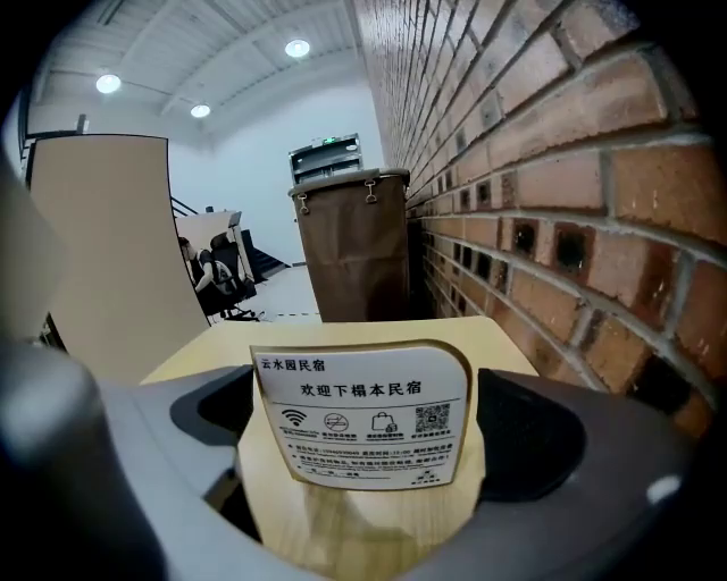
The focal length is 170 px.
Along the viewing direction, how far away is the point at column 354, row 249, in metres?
0.546m
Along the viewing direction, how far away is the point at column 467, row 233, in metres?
0.315m
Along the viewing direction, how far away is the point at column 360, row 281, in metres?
0.579m
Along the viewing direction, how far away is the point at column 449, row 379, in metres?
0.070m
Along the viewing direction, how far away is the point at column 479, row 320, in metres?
0.247m
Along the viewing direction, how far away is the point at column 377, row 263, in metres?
0.549m
